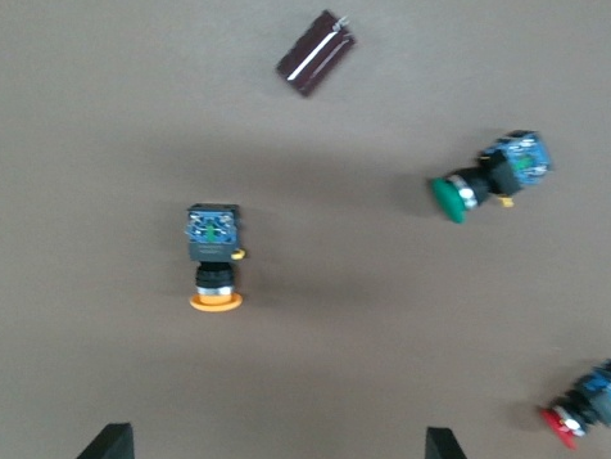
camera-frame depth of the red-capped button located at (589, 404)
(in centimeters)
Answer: 40.3cm
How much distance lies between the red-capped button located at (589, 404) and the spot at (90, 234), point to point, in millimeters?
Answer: 434mm
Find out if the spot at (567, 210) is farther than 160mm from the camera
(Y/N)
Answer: Y
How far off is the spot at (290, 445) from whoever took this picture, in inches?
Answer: 17.4in
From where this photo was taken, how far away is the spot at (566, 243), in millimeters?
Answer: 389mm
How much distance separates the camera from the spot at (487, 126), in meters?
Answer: 0.367m
